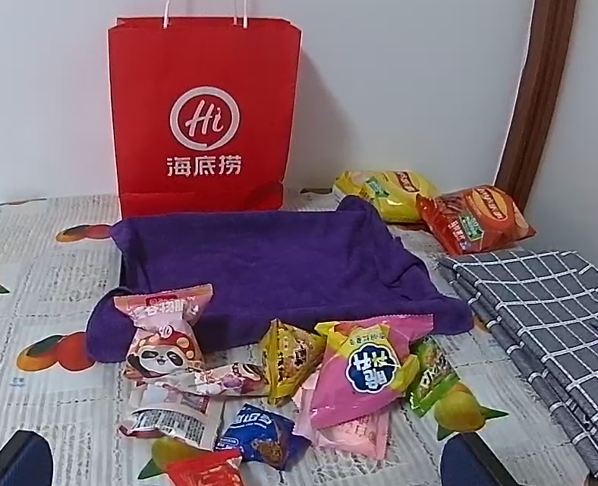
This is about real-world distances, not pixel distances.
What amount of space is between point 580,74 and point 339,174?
1.582 feet

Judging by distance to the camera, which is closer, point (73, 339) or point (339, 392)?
point (339, 392)

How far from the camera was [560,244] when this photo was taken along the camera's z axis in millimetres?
766

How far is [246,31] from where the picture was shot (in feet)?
1.664

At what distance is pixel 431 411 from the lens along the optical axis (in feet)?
1.286

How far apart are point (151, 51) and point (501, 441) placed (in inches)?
21.32

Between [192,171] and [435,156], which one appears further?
[435,156]

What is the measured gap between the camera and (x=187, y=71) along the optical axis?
514 mm

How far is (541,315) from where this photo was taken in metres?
0.495

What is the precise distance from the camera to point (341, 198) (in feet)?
2.396

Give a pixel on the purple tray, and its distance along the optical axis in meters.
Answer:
(256,268), 0.546 meters

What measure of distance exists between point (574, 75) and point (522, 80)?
0.110 meters

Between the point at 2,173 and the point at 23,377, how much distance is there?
0.412 metres

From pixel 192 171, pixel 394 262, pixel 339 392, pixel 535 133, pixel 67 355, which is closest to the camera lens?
pixel 339 392

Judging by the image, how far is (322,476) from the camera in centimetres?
32.0

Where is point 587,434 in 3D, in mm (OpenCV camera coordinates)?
(284, 170, 358)

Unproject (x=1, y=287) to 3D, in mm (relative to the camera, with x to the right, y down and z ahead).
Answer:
(-344, 43, 461)

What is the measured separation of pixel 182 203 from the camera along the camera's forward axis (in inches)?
24.13
